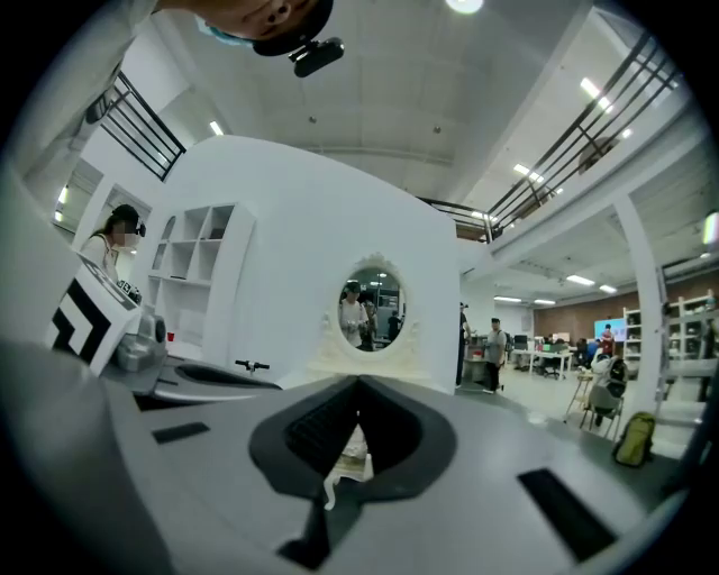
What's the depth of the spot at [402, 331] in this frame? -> 1042 millimeters.
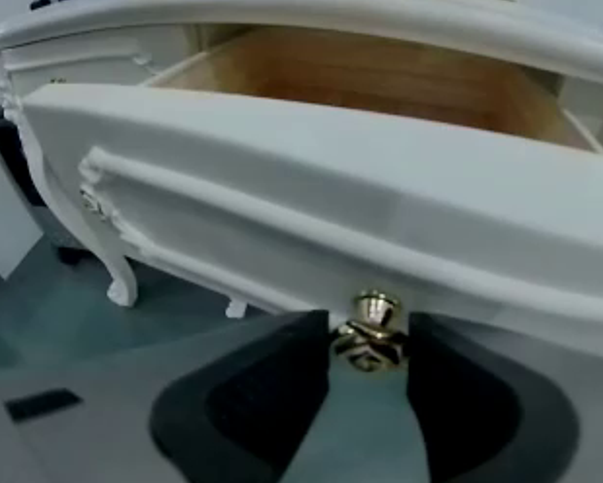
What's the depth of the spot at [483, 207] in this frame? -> 68 millimeters.
